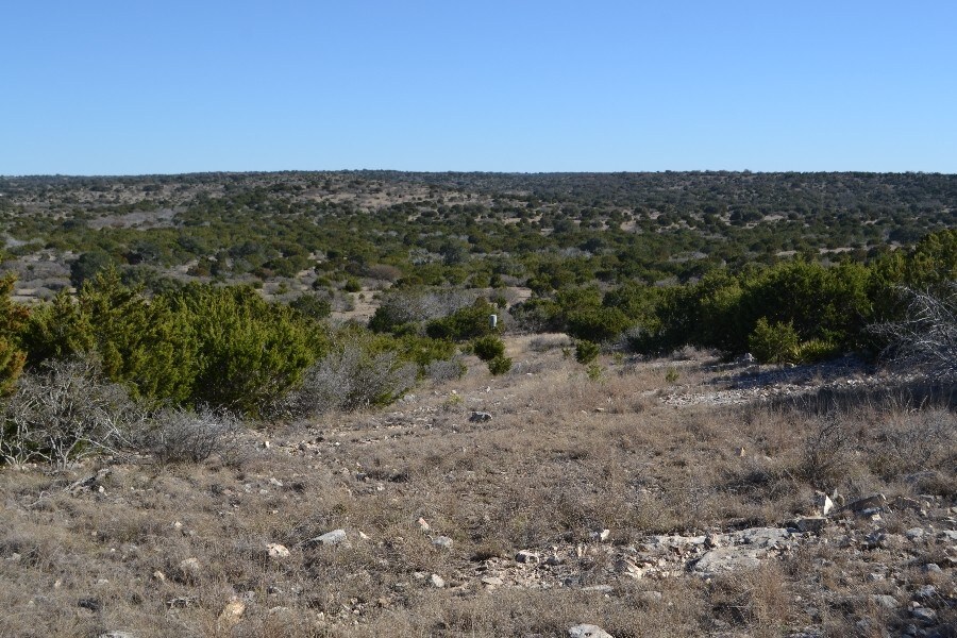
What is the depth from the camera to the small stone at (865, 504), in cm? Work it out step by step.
Edge pixels: (842, 508), (887, 500)
Actual size across the view ≈ 31.5 cm
Size in the image = √((887 − 842)² + (508 − 500)²) = 46 px
Focal length ≈ 840 px
Depth = focal length × actual size ÷ size in the image = 840 × 31.5 ÷ 46 = 575.2 cm
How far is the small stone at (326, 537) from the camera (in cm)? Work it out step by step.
Edge pixels: (312, 541), (345, 530)
Actual size across the view ≈ 23.6 cm
Size in the image = √((345 − 312)² + (541 − 530)²) = 35 px
Depth = focal length × actual size ÷ size in the image = 840 × 23.6 ÷ 35 = 566.4 cm
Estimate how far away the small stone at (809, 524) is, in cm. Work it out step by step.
Edge pixels: (794, 523), (827, 524)
Actual size across the view ≈ 22.0 cm
Size in the image = √((827 − 794)² + (524 − 523)²) = 33 px
Depth = focal length × actual size ÷ size in the image = 840 × 22.0 ÷ 33 = 560.0 cm
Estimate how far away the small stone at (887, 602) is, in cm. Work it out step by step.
Edge pixels: (872, 600), (898, 602)
Actual size across the view ≈ 13.5 cm
Size in the image = √((898 − 872)² + (602 − 600)²) = 26 px
Depth = focal length × actual size ÷ size in the image = 840 × 13.5 ÷ 26 = 436.2 cm
